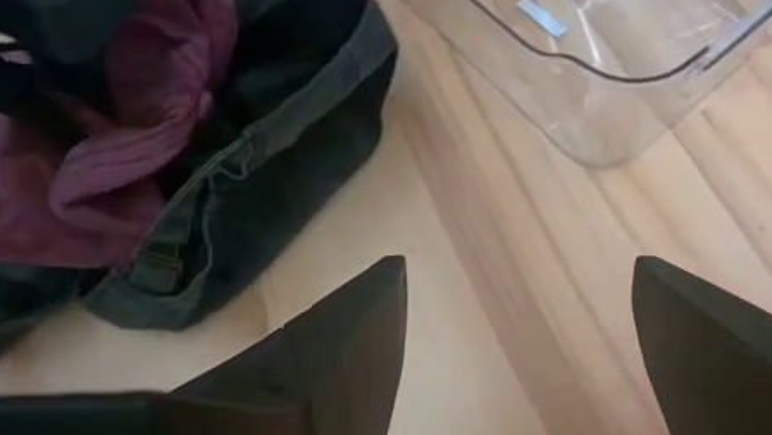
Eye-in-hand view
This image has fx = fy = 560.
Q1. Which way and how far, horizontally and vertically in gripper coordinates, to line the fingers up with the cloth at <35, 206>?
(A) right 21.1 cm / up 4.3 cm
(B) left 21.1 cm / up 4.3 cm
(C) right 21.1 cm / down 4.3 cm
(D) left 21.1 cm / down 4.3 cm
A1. D

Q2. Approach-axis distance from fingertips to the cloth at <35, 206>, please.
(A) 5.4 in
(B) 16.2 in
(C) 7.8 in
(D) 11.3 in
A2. A

